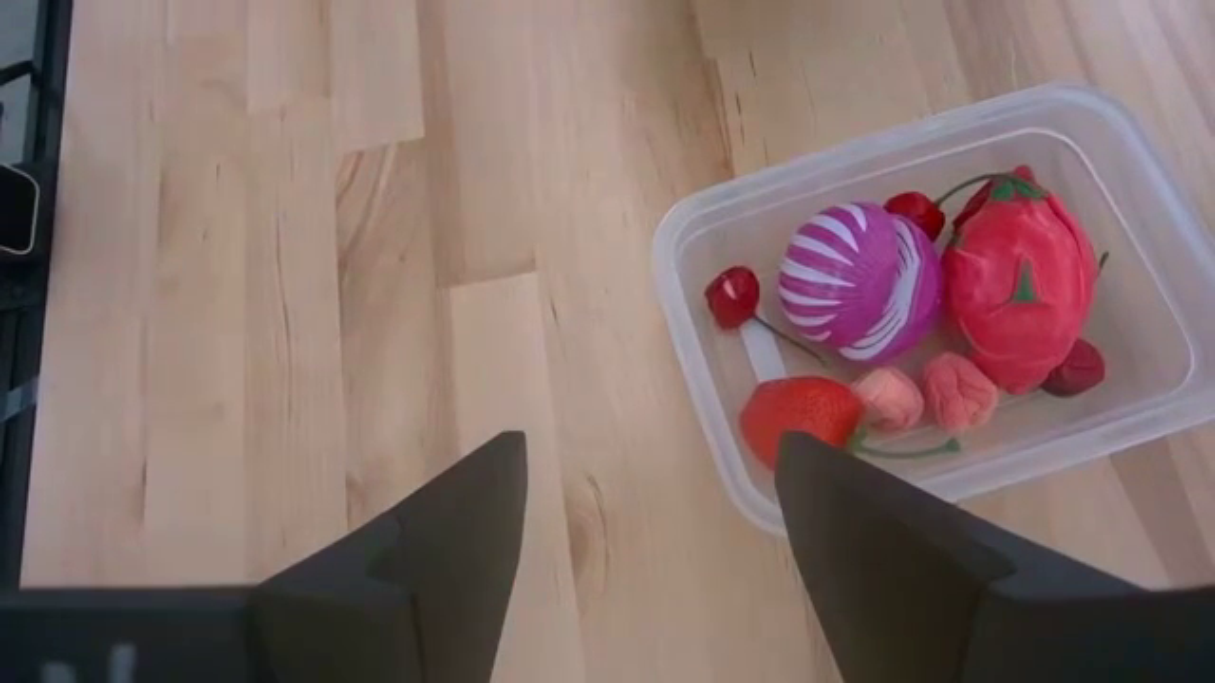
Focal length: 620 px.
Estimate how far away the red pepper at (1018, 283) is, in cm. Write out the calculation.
True span ≈ 5.8 cm
Opposite edges: (955, 220), (1075, 340)
Apparent span = √((1075 - 955)² + (340 - 220)²) = 170 px
Depth = focal length · true span / apparent span = 620 · 5.8 / 170 = 21.2 cm
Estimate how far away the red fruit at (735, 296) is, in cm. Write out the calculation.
True span ≈ 2.1 cm
Opposite edges: (710, 309), (758, 285)
Apparent span = √((758 - 710)² + (309 - 285)²) = 54 px
Depth = focal length · true span / apparent span = 620 · 2.1 / 54 = 24.1 cm
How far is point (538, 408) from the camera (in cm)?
25.8
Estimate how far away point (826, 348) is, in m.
0.250
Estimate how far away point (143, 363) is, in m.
0.282
